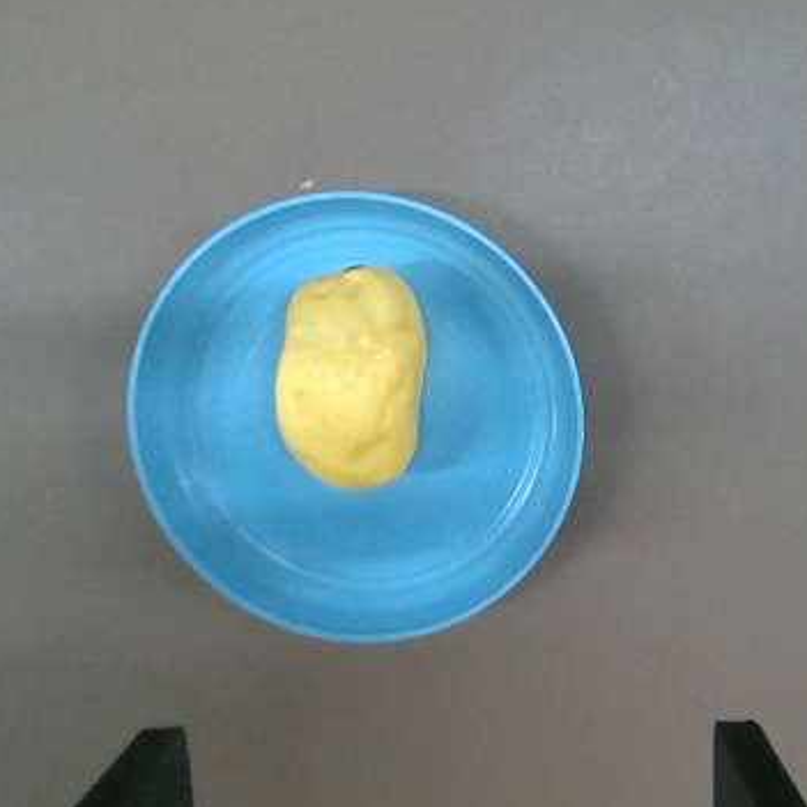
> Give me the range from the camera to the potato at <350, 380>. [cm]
Somewhere near 35.4 centimetres.
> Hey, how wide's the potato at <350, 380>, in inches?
roughly 2.3 inches
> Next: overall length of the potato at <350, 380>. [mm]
About 89 millimetres, I think.
